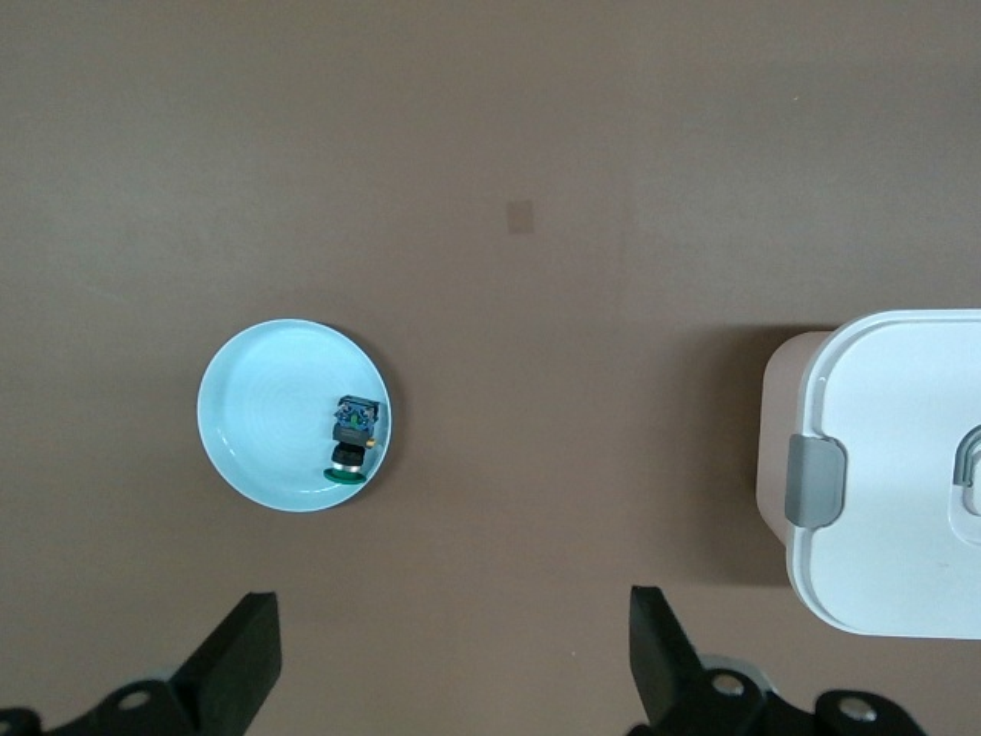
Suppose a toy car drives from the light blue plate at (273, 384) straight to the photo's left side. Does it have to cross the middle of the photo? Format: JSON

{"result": "no"}

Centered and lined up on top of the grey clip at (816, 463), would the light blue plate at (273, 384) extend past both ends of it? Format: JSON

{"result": "yes"}

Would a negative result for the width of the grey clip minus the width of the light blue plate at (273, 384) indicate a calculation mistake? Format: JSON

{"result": "no"}

